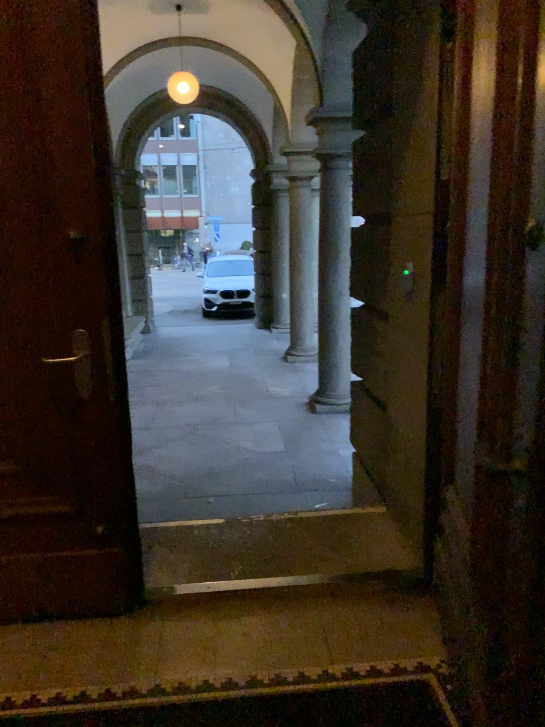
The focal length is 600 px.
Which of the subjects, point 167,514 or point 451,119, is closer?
point 451,119

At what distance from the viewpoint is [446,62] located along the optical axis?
201 centimetres

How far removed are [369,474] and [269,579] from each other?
1571 mm

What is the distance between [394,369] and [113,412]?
1.38m

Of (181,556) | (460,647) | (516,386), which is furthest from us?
(181,556)

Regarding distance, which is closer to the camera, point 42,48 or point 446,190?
point 42,48

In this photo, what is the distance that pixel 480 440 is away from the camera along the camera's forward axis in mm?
1328

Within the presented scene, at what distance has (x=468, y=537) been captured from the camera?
1.55 metres

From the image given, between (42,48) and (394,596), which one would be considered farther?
(394,596)

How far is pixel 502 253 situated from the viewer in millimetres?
1182

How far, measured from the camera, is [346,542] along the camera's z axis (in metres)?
2.74

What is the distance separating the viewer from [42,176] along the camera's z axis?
199cm

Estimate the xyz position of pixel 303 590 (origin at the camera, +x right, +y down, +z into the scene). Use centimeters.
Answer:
(13, 96, 244)

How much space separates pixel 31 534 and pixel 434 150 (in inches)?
81.6

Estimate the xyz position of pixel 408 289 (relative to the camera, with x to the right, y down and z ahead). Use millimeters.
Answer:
(600, -287, 2623)

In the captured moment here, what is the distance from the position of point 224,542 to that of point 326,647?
78cm

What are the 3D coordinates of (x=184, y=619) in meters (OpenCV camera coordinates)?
(-0.33, 1.00, 2.29)

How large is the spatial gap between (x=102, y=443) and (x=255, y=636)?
896mm

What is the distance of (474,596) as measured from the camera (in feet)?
4.83

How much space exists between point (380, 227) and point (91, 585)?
85.3 inches

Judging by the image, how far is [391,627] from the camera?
220 cm

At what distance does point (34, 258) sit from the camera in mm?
2047

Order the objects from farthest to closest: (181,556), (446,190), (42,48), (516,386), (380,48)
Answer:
1. (380,48)
2. (181,556)
3. (446,190)
4. (42,48)
5. (516,386)
